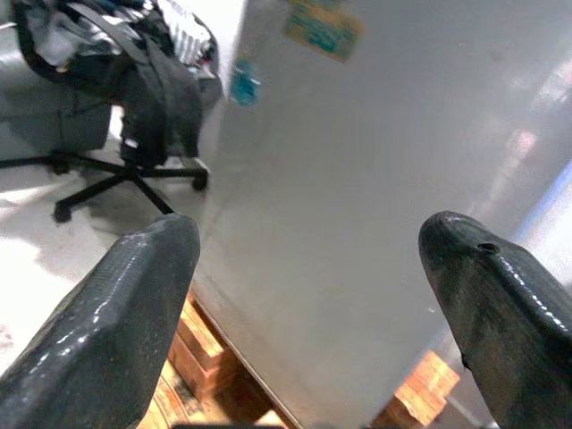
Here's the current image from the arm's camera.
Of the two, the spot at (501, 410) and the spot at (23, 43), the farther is the spot at (23, 43).
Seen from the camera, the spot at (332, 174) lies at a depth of 44.9 cm.
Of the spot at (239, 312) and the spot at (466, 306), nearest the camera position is the spot at (466, 306).
